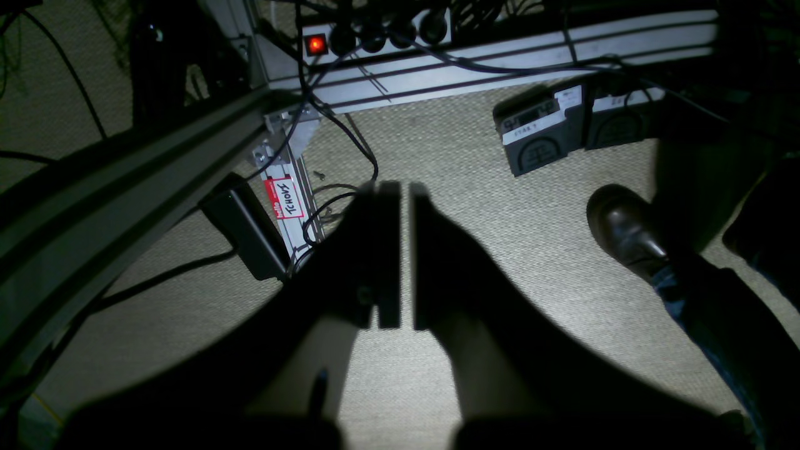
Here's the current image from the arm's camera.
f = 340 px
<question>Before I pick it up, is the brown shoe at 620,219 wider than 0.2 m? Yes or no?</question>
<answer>No</answer>
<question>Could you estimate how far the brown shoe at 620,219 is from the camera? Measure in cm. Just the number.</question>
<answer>63.3</answer>
